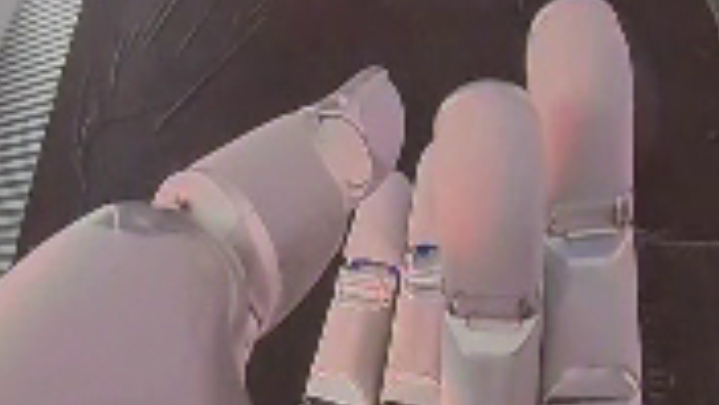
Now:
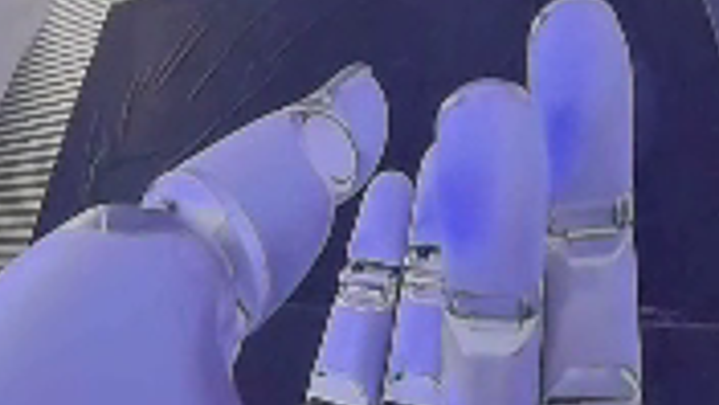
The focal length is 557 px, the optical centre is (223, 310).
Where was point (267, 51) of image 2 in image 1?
[252, 1]
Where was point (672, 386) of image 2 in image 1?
[665, 305]
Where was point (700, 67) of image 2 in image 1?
out of view
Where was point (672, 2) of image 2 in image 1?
out of view
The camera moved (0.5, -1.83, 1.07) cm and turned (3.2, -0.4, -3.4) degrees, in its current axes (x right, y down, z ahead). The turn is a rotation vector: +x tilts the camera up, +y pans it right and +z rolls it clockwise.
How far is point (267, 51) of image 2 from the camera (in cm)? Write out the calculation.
In image 1: (252, 1)
Lens distortion: too large to triangulate
Depth ≈ 110.4 cm
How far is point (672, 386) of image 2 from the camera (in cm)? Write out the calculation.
In image 1: (665, 305)
Lens distortion: too large to triangulate
Depth ≈ 61.2 cm
